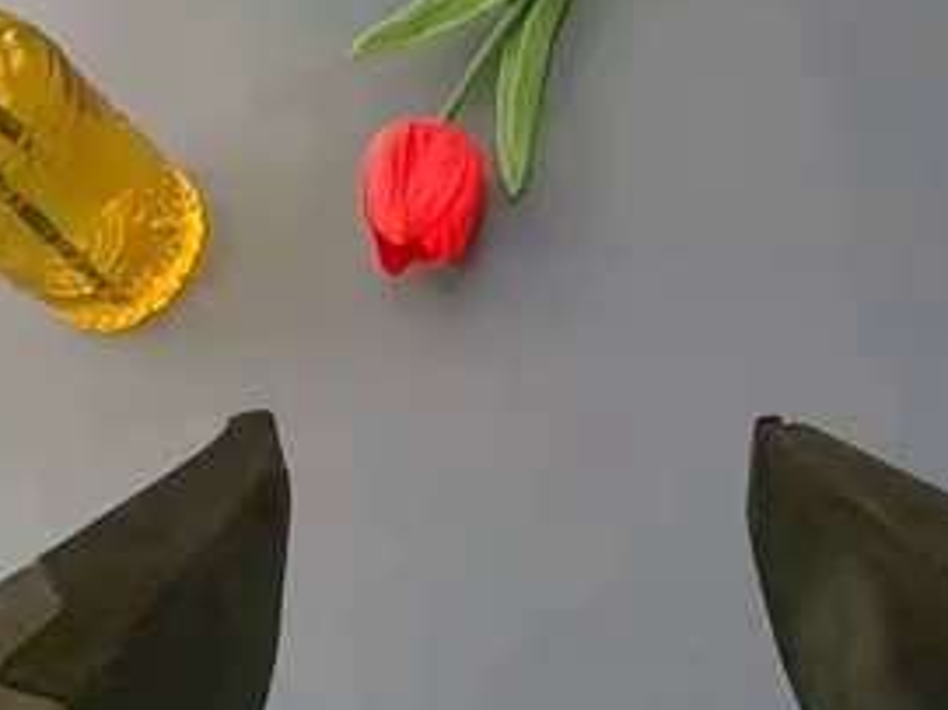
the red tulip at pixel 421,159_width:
3.3 centimeters
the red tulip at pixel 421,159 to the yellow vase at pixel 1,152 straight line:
11.4 centimeters
